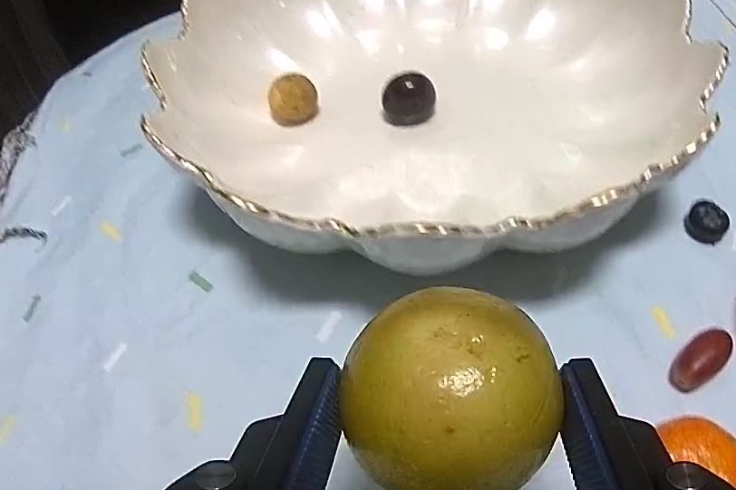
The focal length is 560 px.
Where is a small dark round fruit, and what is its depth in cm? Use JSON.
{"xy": [408, 101], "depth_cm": 27.8}
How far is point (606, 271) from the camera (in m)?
0.238
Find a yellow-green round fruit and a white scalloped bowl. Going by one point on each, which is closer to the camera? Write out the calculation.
Yellow-green round fruit: pixel (448, 383), depth ≈ 9.5 cm
White scalloped bowl: pixel (574, 85), depth ≈ 31.1 cm
Depths: 9.5 < 31.1
Answer: yellow-green round fruit
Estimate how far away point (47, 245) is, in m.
0.240
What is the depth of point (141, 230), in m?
0.249
